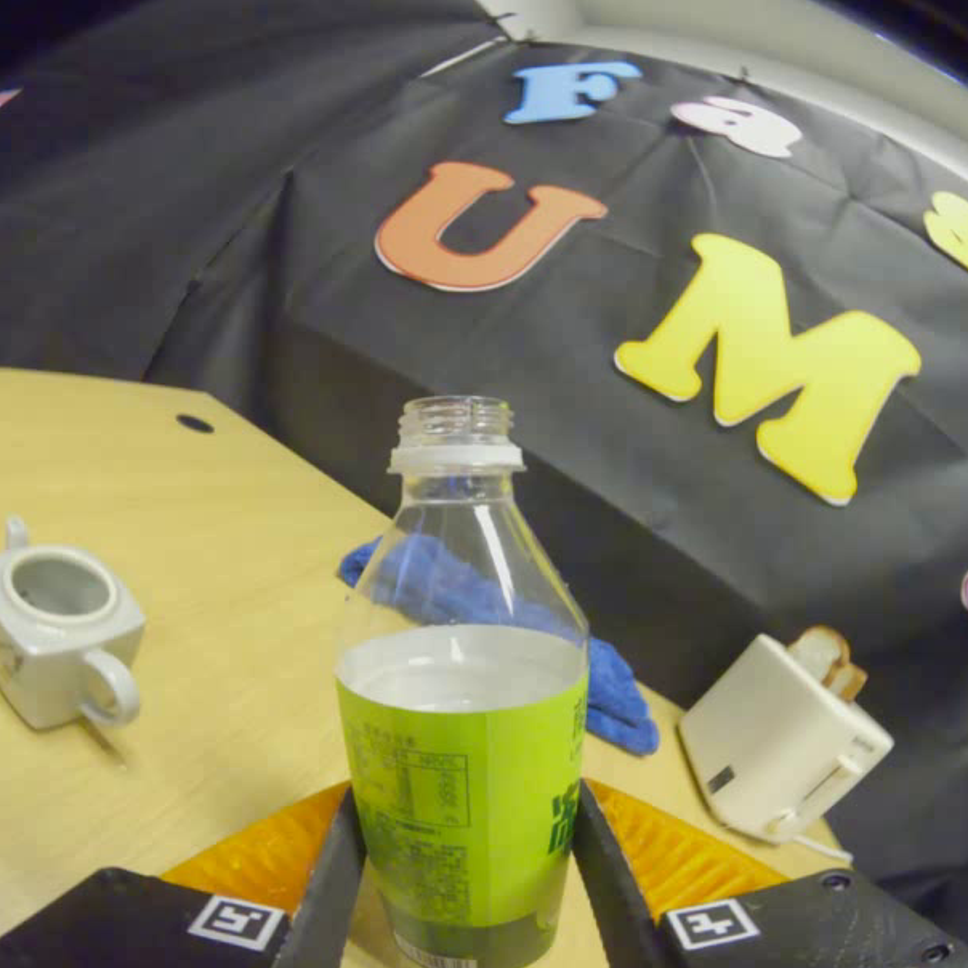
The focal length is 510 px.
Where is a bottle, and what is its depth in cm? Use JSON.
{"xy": [462, 648], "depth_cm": 10.3}
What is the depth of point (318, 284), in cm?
76.1
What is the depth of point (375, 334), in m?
0.72
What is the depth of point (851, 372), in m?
0.51
